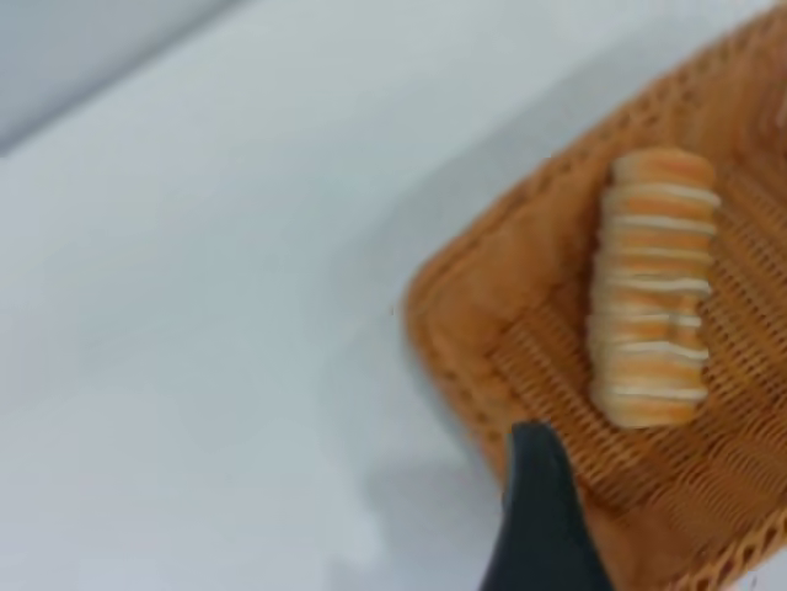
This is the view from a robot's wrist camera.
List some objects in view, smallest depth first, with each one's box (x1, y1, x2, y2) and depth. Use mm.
1. bread roll: [589, 148, 721, 428], 394 mm
2. brown wicker basket: [407, 7, 787, 591], 448 mm

